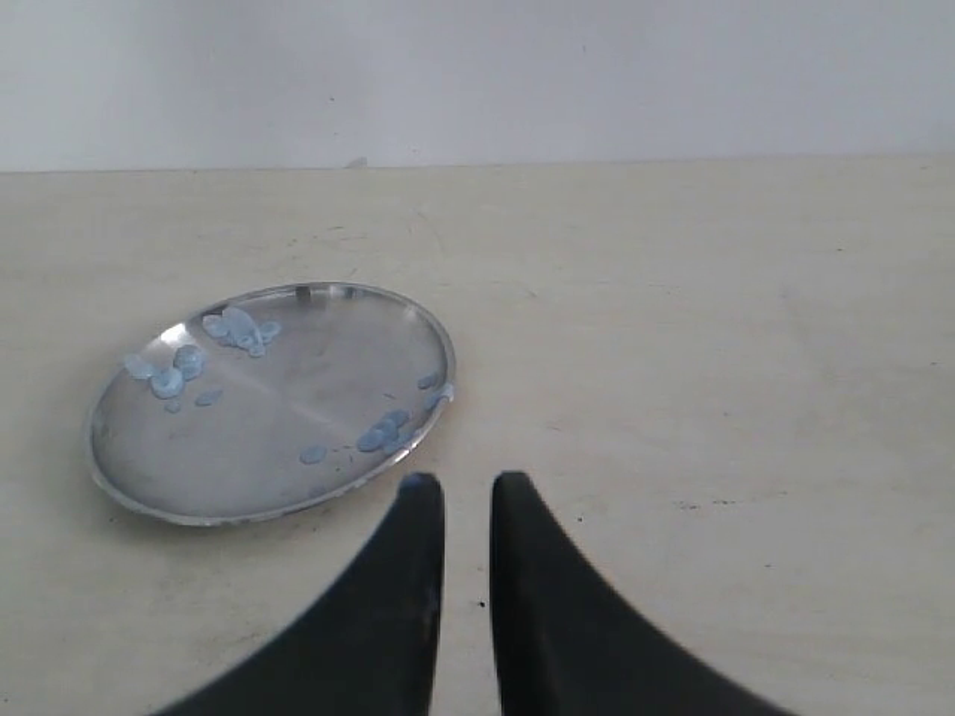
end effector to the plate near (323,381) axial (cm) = 28
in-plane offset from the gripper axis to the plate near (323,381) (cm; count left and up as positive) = (8, -10)
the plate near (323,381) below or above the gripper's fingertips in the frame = above
